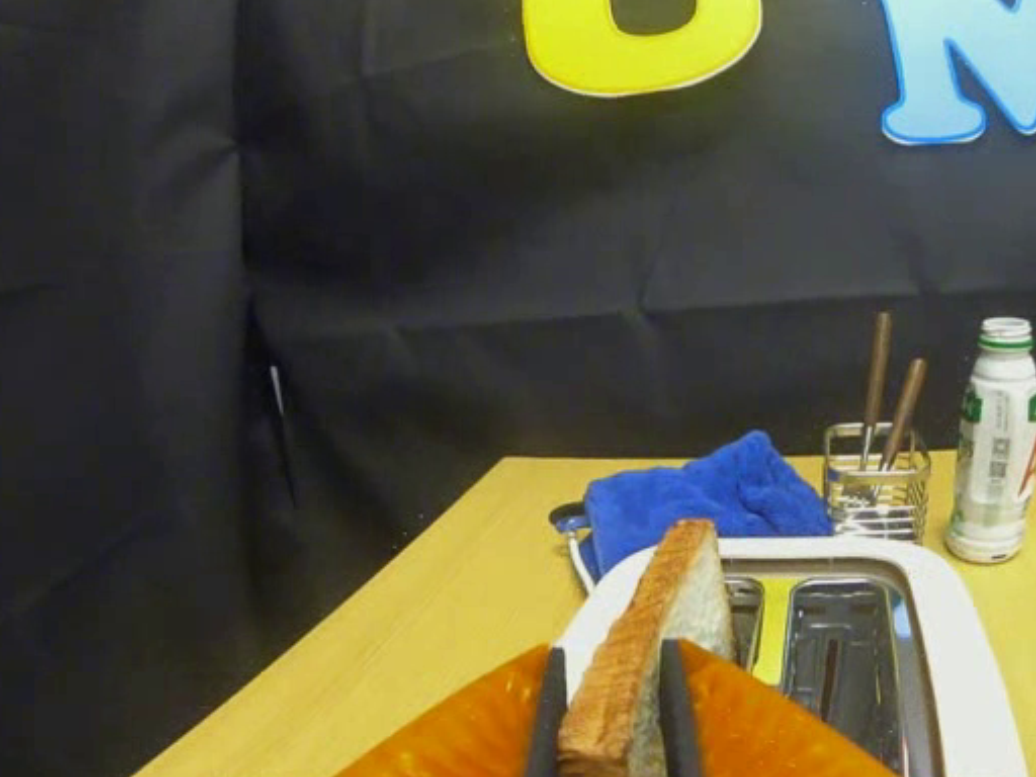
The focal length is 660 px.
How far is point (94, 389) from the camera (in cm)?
60.9
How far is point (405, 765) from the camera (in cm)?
8.6
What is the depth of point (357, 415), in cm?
86.1
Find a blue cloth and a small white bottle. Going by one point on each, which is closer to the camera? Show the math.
Blue cloth: pixel (741, 488), depth ≈ 47.8 cm
Small white bottle: pixel (1002, 397), depth ≈ 40.4 cm
Compare the depths: 40.4 < 47.8
Answer: small white bottle
